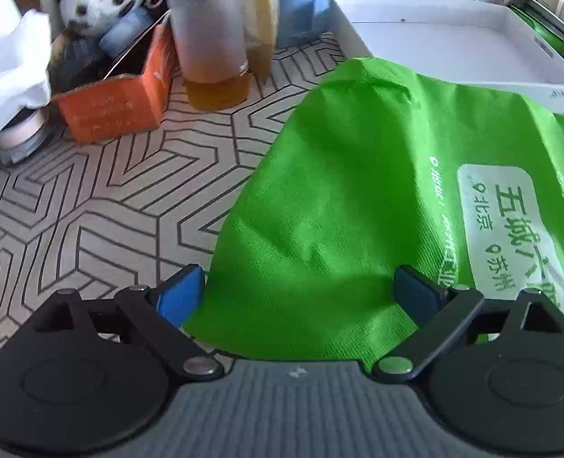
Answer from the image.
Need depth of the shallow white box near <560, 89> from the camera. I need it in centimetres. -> 22.4 centimetres
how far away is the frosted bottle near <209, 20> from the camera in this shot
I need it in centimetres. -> 20.3 centimetres
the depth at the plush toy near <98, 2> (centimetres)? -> 18.3 centimetres
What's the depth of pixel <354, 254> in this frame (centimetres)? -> 14.3 centimetres
